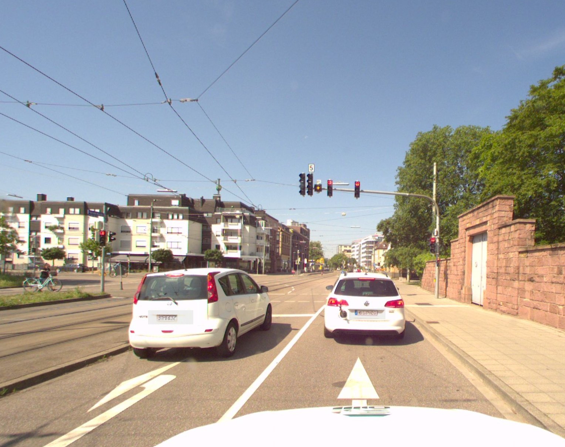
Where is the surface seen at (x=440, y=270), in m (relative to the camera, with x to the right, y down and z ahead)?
(9.06, 2.56, 19.11)

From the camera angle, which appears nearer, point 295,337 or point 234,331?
point 234,331

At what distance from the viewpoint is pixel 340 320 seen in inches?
272

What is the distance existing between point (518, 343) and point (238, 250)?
72225 mm

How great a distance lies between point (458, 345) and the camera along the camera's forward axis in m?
5.79

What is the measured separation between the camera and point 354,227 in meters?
61.6

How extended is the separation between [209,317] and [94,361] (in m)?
2.04

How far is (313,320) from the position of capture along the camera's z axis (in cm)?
1025

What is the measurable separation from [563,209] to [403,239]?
19.2 metres

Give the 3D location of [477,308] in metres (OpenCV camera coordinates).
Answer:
(7.08, 3.00, 11.73)

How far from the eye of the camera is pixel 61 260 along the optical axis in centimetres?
7471

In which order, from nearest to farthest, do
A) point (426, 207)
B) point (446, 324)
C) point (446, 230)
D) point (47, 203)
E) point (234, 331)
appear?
point (234, 331) < point (446, 324) < point (446, 230) < point (426, 207) < point (47, 203)

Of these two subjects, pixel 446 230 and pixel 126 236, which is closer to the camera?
pixel 446 230

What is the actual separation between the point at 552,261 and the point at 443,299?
9.17m

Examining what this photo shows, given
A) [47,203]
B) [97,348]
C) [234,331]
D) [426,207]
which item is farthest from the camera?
[47,203]

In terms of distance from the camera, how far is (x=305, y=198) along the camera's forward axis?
19228mm

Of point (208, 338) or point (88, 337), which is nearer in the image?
point (208, 338)

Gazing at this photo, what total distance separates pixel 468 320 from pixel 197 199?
254ft

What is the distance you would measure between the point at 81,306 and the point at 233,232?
2551 inches

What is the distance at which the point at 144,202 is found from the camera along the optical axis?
263 ft

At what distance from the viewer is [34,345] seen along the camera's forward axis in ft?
25.3

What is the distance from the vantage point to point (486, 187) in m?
17.5

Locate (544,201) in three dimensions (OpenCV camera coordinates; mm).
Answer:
(12916, -1218, 15812)
